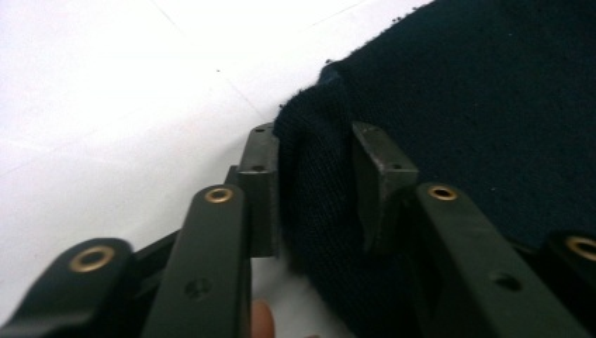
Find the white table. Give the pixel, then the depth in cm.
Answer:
(106,106), 11.4 cm

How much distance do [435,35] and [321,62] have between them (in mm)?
62

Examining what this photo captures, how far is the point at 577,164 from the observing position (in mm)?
145

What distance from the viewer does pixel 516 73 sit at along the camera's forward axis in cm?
16.3

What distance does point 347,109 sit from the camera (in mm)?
112

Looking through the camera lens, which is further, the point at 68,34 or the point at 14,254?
the point at 68,34

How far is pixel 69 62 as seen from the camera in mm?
120

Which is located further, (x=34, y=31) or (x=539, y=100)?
(x=539, y=100)

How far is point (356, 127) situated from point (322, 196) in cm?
2.8

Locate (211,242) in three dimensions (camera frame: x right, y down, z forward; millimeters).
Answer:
(-17, 15, 60)

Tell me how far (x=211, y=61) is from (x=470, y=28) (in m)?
0.139

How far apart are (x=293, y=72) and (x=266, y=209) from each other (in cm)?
8.1

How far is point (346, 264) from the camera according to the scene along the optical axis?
9.2 centimetres

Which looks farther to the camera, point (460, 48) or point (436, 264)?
point (460, 48)

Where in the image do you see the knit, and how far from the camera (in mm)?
(316,185), 96 mm

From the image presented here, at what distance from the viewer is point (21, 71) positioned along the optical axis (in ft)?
0.377

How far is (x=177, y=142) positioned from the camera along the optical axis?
11.3 centimetres

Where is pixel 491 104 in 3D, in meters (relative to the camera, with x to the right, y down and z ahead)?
(0.096, -0.031, 0.149)

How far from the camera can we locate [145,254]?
0.218ft
